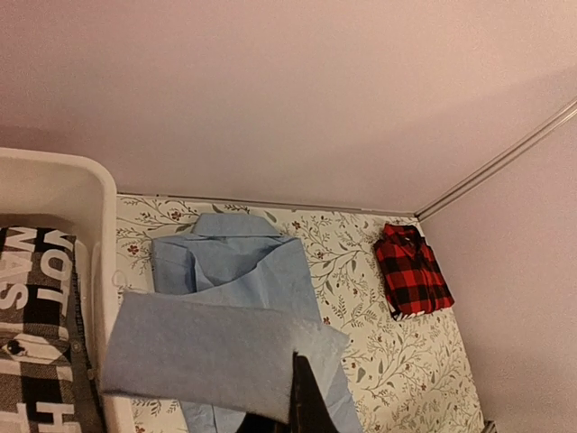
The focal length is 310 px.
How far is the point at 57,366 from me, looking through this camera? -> 0.190 metres
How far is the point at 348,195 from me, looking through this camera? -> 0.674 metres
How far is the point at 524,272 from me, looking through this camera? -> 0.662 metres
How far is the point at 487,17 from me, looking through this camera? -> 0.292 metres
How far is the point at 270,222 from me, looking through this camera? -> 0.568 metres
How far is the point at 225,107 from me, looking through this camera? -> 0.357 metres
